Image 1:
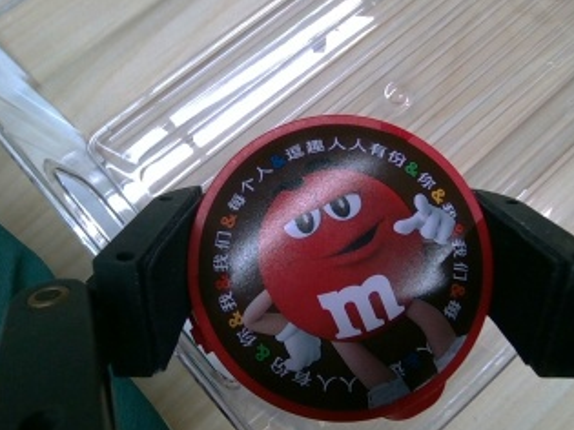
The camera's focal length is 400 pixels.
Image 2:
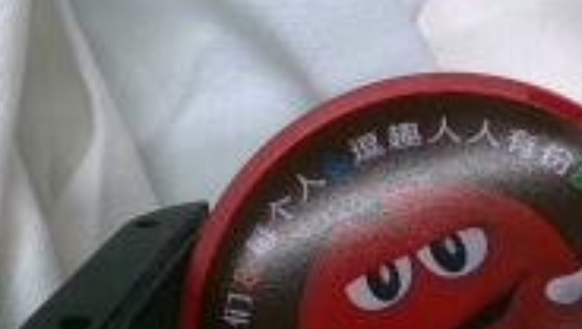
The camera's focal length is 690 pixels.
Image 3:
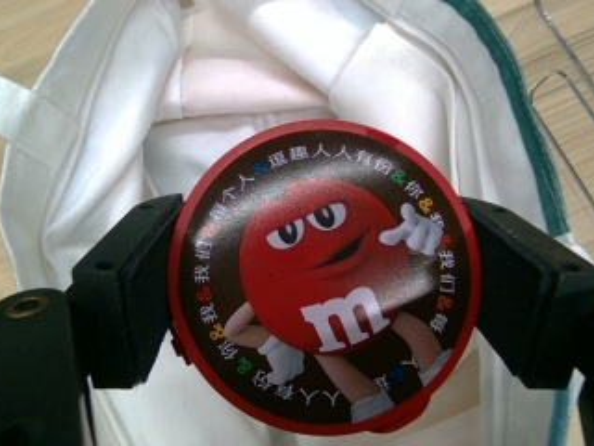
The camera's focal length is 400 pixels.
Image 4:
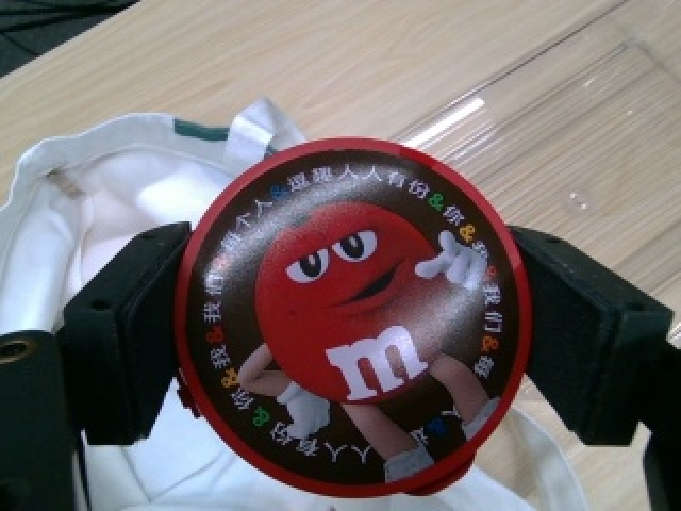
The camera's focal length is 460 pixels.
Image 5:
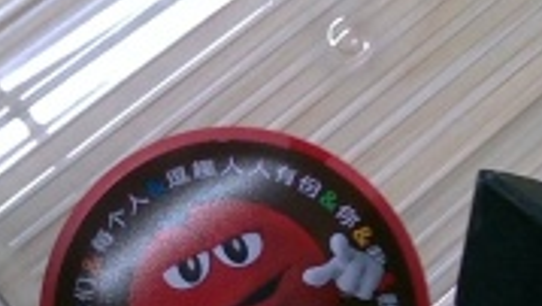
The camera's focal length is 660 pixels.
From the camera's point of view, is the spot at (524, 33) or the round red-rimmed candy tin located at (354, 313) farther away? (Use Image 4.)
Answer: the spot at (524, 33)
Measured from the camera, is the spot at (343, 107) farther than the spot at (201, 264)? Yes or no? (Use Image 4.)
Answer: yes
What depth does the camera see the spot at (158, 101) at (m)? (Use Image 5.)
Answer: ~0.197 m
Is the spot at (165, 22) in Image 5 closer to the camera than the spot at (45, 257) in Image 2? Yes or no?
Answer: no
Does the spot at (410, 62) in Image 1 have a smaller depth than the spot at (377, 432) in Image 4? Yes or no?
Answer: no
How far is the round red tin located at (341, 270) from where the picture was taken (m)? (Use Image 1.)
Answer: ~0.073 m
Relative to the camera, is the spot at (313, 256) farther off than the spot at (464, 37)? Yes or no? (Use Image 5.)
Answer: no
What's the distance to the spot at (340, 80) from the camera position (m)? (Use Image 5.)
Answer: ~0.207 m
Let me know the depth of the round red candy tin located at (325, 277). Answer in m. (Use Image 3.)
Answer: ~0.074 m
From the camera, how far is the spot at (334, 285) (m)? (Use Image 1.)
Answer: ~0.073 m
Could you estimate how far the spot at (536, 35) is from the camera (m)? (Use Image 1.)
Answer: ~0.195 m
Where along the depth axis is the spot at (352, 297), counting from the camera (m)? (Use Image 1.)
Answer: ~0.073 m
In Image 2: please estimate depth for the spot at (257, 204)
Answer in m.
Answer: ~0.074 m
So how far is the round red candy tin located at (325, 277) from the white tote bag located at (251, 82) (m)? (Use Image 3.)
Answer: ~0.195 m
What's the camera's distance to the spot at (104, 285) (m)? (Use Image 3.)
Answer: ~0.063 m
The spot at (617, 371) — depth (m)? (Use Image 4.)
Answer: ~0.069 m
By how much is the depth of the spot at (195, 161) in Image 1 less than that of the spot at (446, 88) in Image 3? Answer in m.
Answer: 0.036 m
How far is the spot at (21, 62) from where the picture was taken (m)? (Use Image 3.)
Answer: ~0.281 m
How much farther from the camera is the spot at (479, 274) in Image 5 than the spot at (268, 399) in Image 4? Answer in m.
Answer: 0.029 m
